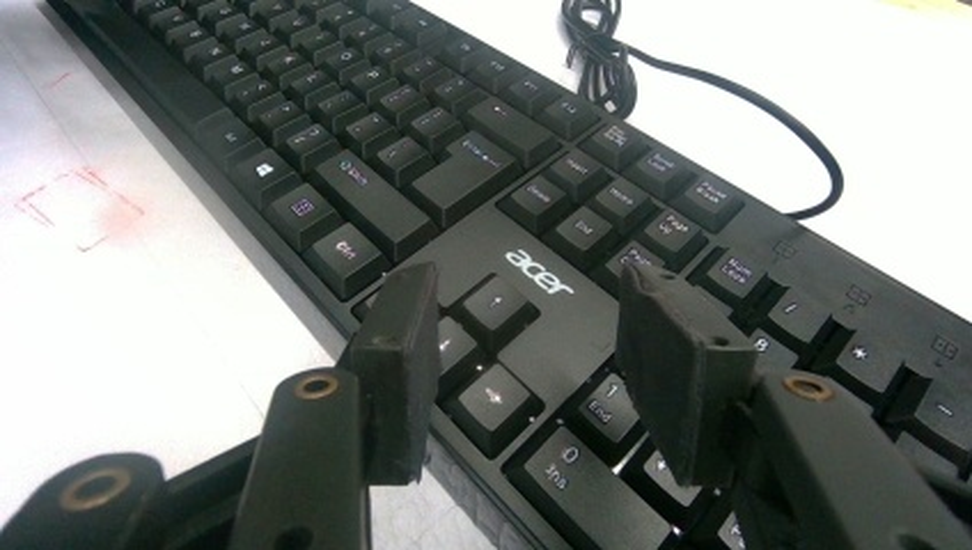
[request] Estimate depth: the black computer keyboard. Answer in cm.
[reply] Around 17.4 centimetres.
